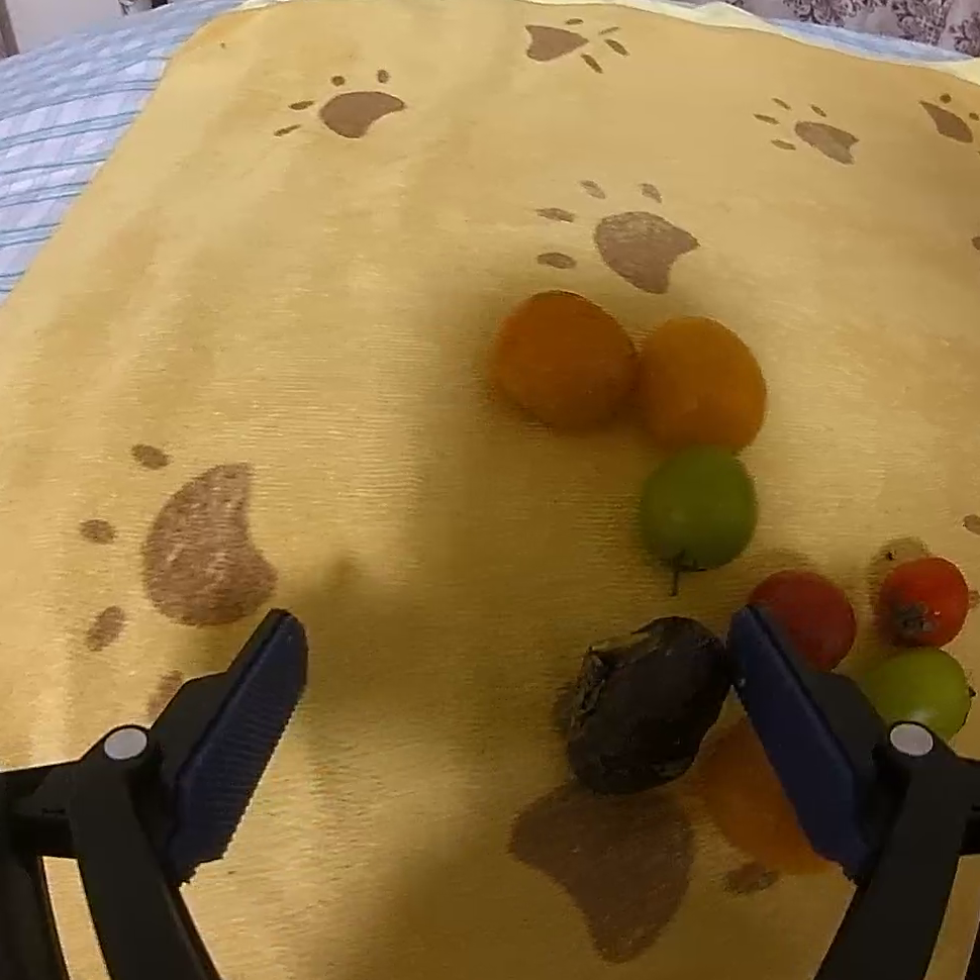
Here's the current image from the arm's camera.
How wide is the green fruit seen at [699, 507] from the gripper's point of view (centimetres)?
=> 3.0 cm.
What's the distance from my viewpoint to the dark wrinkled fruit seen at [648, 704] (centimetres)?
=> 10.6 cm.
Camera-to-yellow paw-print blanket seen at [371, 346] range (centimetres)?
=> 17.7 cm.
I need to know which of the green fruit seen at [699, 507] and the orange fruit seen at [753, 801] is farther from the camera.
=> The green fruit.
